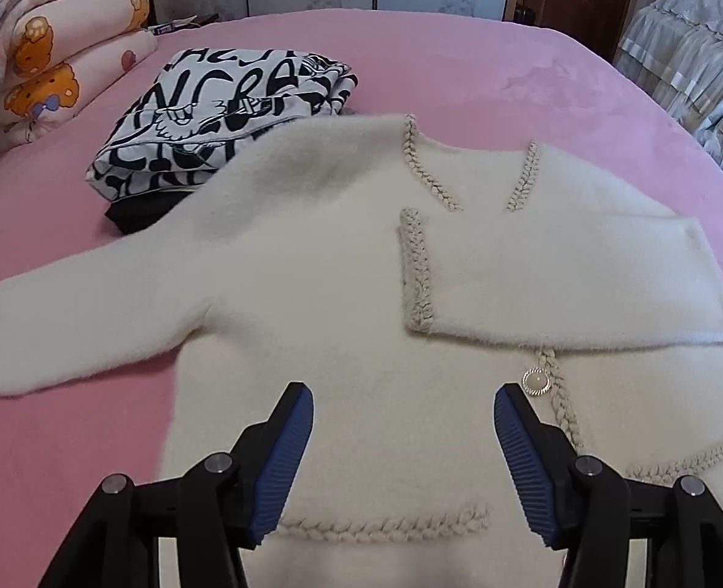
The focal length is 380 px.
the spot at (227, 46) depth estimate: 34.0 inches.
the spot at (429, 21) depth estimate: 38.5 inches.
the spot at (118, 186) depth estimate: 14.2 inches.
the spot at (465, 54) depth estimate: 29.5 inches.
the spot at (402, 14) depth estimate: 40.8 inches.
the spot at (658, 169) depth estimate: 17.6 inches.
